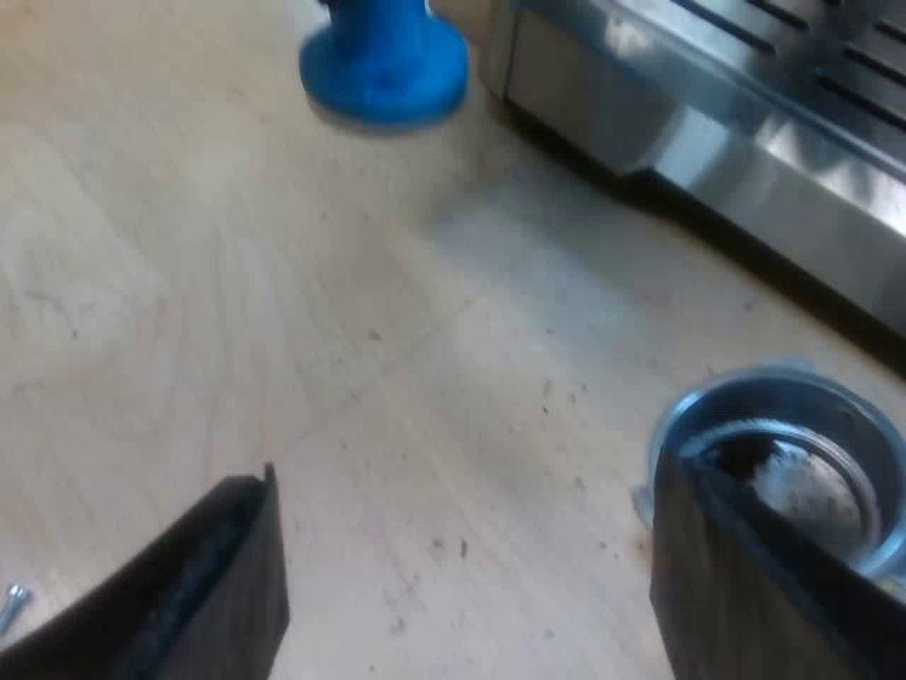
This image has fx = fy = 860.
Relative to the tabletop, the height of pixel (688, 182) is 3 centimeters.
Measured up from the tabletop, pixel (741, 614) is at 13 centimeters.
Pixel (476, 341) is 0 centimeters above the tabletop.
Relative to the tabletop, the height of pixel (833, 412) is 3 centimeters.
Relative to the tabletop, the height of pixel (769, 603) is 14 centimeters.
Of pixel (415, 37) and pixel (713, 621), pixel (415, 37) is lower.
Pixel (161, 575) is 14 centimeters above the tabletop.
